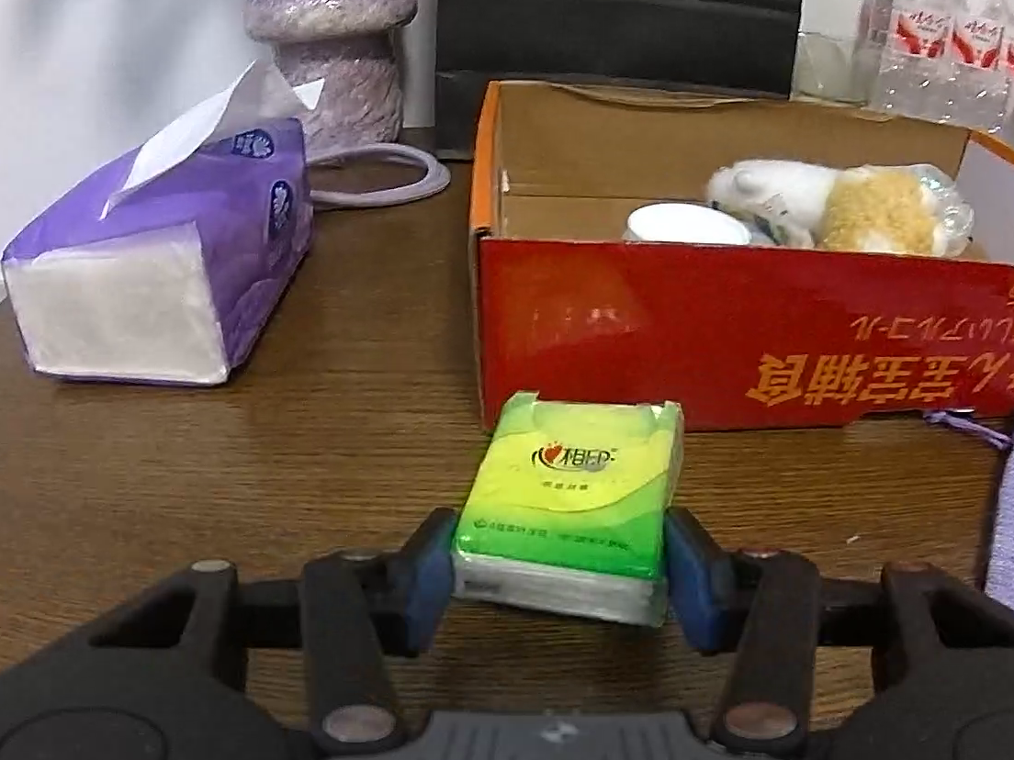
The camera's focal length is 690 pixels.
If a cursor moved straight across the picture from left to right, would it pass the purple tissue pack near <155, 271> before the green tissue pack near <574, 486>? yes
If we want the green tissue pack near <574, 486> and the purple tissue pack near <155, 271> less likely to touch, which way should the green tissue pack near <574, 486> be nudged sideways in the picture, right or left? right
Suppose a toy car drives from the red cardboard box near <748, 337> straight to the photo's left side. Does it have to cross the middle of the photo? yes
